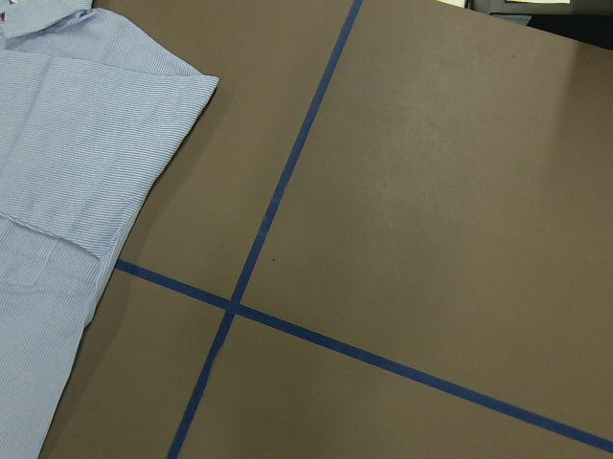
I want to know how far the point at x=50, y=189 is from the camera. about 462 millimetres
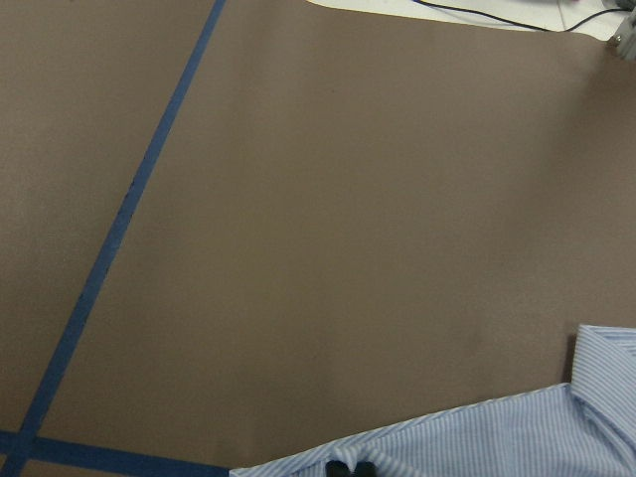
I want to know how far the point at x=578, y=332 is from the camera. about 244 millimetres
